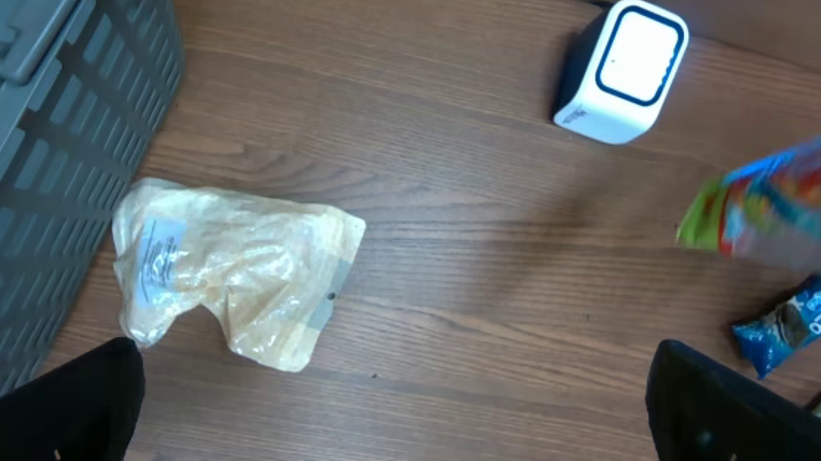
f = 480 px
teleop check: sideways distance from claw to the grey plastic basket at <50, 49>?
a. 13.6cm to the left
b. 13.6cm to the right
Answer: a
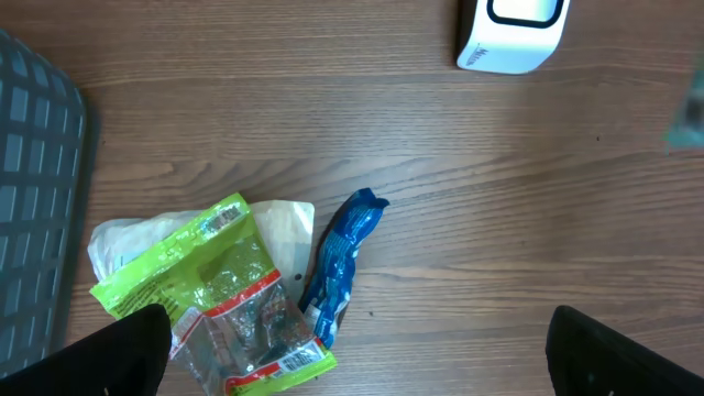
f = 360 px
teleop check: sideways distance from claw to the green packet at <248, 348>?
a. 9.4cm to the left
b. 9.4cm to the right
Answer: a
